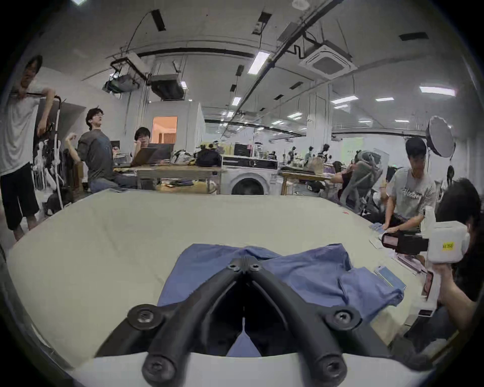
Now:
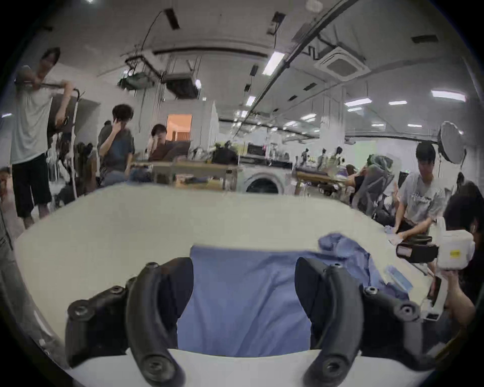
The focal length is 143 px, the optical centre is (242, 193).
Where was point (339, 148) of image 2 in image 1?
[326, 145]
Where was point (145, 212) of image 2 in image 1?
[126, 220]
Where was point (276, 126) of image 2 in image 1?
[263, 126]
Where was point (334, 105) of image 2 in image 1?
[320, 103]
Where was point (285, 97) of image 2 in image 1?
[272, 96]
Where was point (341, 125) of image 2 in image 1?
[328, 123]
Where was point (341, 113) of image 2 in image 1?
[327, 111]
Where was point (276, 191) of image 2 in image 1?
[262, 191]
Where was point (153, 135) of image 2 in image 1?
[136, 139]
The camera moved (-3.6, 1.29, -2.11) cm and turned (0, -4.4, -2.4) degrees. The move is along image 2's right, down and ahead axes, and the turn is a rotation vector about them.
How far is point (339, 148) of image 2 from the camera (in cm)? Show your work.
Match in image 1: (326, 145)
Lens distortion: too large to triangulate
Estimated depth ≈ 368.3 cm
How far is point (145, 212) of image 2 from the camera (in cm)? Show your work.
Match in image 1: (126, 220)
Lens distortion: too large to triangulate
Estimated depth ≈ 55.9 cm
